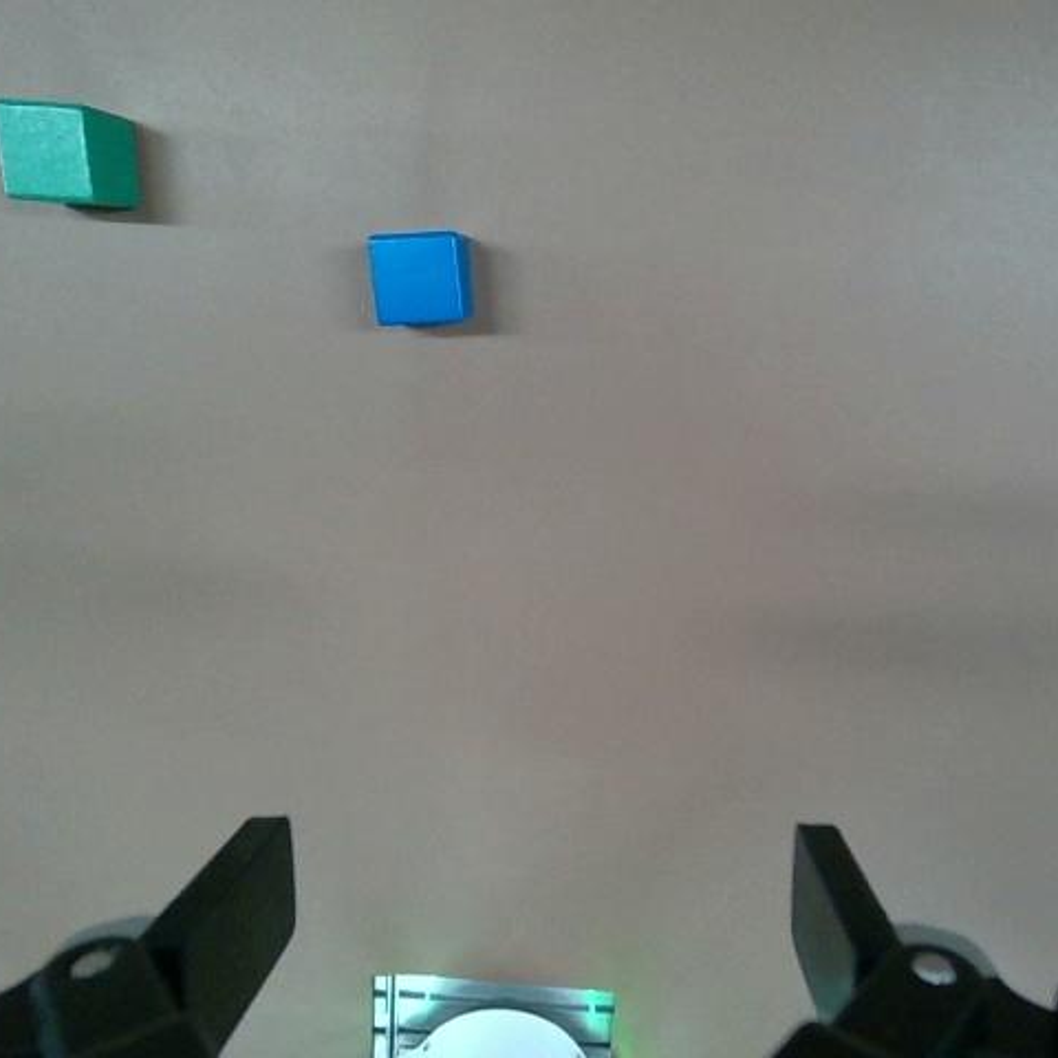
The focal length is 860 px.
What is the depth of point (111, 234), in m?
0.52
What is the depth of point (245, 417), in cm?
55.4
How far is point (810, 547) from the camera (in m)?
0.58
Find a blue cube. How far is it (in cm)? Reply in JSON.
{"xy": [422, 278], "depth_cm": 48.3}
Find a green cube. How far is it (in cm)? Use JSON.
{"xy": [65, 153], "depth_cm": 46.1}
